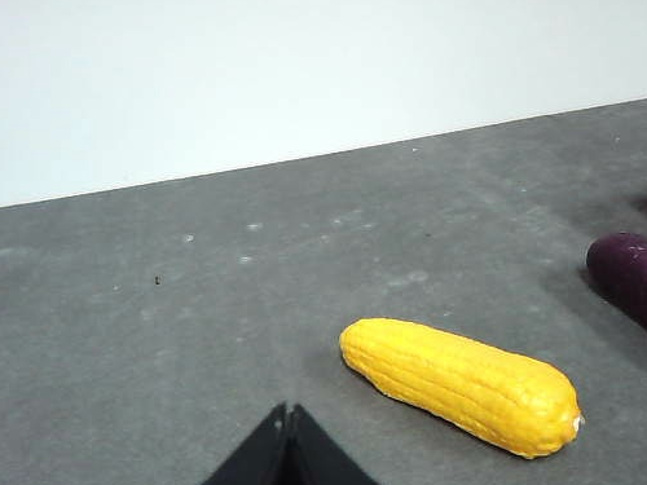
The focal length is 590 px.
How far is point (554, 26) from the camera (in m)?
0.72
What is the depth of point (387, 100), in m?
0.72
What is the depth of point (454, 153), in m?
0.69
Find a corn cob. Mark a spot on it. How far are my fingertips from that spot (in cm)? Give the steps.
Where the fingertips would meet: pixel (287, 424), depth ≈ 13.3 cm
Corn cob: pixel (458, 384), depth ≈ 28.7 cm
Ahead = object depth - fingertip depth = 28.7 - 13.3 = 15.4 cm
Right of the fingertips ≈ 8.3 cm
Down from the fingertips ≈ 1.2 cm
Distance = √(ahead² + right² + down²) = √(15.4² + 8.3² + 1.2²) = 17.5 cm
